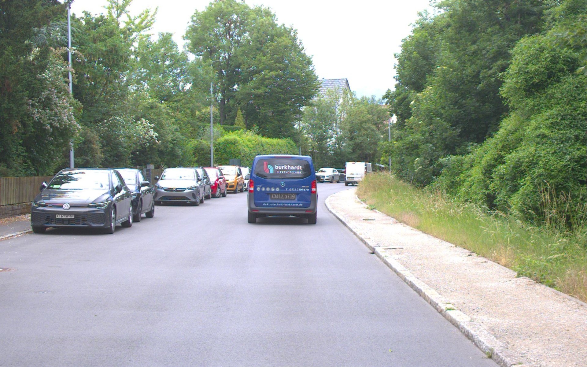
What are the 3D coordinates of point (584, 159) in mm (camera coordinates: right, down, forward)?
(6913, -474, 24695)

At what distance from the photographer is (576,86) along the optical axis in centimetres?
2603

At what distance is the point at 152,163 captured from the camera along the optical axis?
53.0 m

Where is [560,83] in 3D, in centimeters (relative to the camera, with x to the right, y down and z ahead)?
(679, -243, 2647)

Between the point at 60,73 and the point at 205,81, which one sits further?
the point at 205,81

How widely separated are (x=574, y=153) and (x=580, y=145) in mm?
307

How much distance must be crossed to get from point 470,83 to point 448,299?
2830 centimetres

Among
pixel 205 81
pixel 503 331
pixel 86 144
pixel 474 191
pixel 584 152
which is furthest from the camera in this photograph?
pixel 205 81

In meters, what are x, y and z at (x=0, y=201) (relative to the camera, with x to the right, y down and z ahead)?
(-7.16, 0.53, 25.72)

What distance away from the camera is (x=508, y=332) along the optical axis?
31.4ft

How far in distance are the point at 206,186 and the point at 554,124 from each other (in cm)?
1748

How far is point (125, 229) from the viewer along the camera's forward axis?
25.3 m

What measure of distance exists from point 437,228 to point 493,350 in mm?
14448

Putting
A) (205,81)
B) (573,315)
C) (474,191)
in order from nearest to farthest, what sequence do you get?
(573,315) → (474,191) → (205,81)

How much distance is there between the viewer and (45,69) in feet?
88.0

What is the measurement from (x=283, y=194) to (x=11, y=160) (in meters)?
7.85

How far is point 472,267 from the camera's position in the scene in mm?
15827

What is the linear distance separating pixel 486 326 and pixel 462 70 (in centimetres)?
3055

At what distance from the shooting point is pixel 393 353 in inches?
348

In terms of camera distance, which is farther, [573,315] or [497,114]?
[497,114]

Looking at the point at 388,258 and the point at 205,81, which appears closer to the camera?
the point at 388,258

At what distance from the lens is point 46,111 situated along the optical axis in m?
28.4

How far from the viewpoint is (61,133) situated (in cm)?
3228
